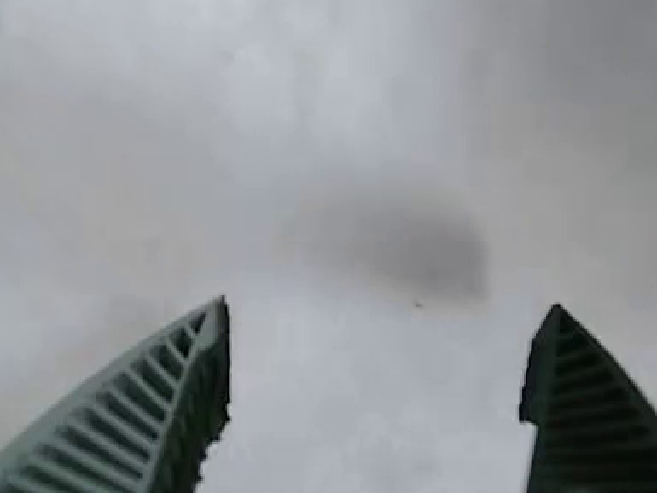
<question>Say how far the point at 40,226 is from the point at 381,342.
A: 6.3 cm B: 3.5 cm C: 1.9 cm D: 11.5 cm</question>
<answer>A</answer>
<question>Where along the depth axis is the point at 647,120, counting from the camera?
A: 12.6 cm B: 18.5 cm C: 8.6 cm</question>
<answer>A</answer>
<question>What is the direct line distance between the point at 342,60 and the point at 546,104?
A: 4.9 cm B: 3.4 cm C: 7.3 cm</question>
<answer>B</answer>
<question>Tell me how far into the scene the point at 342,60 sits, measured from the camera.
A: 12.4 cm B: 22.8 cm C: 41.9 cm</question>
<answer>A</answer>
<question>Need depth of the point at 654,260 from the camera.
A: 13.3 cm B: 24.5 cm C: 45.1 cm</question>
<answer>A</answer>
